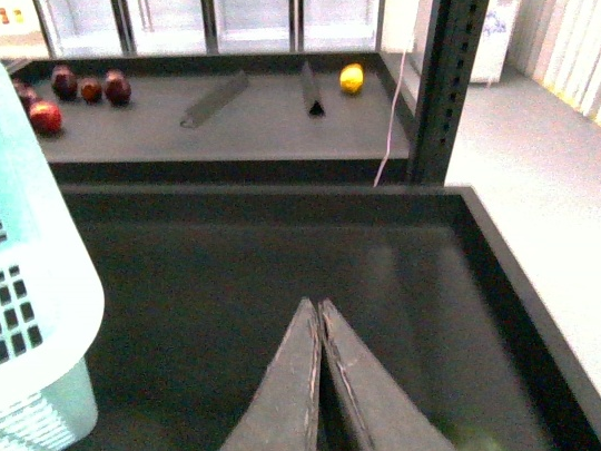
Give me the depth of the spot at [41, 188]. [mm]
233 mm

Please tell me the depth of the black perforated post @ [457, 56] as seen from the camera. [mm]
644 mm

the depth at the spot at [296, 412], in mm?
67 mm

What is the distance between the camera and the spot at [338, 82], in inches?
53.7 in

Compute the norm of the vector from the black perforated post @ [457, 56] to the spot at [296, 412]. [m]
0.679 m

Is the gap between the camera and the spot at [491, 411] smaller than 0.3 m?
no

